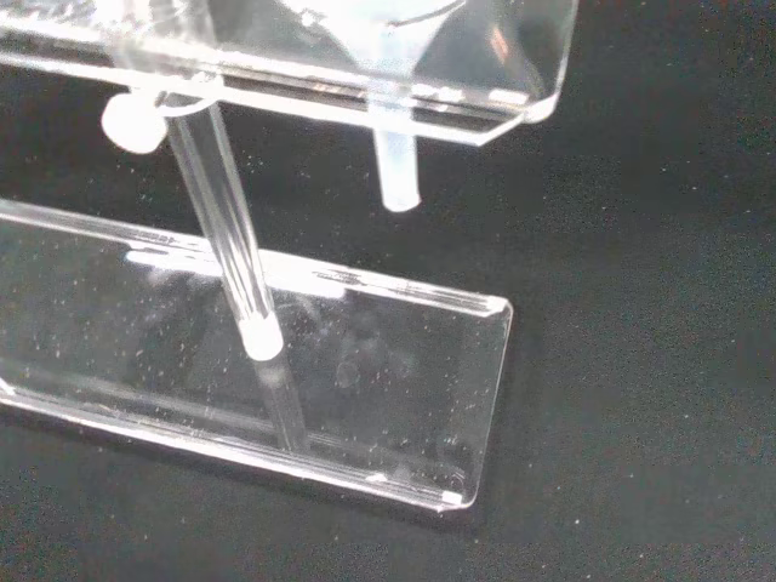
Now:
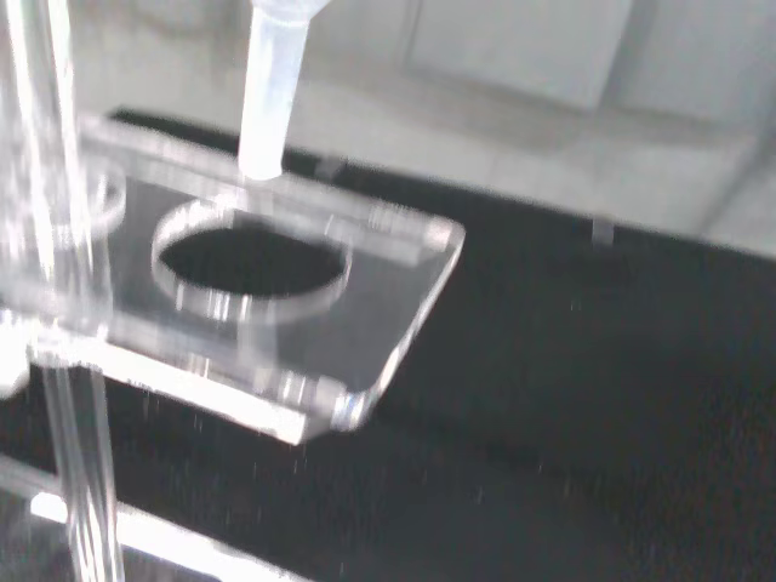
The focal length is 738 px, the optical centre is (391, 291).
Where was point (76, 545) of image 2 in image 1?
[227, 278]
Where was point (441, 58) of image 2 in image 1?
out of view
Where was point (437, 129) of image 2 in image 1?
out of view
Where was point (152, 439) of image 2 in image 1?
[256, 175]
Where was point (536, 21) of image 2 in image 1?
out of view
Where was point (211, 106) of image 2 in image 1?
out of view
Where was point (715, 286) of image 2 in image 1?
out of view
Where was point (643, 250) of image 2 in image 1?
out of view
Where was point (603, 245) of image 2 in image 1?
out of view
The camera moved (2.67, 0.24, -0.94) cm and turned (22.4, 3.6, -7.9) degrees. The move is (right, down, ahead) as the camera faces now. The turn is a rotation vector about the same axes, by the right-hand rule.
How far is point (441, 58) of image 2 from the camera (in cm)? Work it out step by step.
Match in image 1: out of view, so can't triangulate
Estimated depth ≈ 97.6 cm
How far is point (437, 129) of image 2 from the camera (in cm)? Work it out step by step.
Match in image 1: out of view, so can't triangulate
Estimated depth ≈ 107.3 cm
